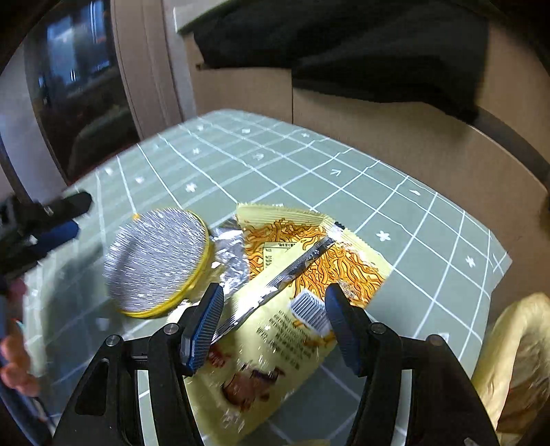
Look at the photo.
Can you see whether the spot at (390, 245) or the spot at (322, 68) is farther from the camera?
The spot at (322, 68).
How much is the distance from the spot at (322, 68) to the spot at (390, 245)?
About 26.3 cm.
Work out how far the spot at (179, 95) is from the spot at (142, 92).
About 14.3 cm.
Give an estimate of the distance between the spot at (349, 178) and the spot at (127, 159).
About 37.3 cm.
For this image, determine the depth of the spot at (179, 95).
About 58.2 cm.
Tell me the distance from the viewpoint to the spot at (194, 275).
About 14.1 cm.
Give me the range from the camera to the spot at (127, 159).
About 30.4 cm.
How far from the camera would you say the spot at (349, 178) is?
About 23.5 cm.
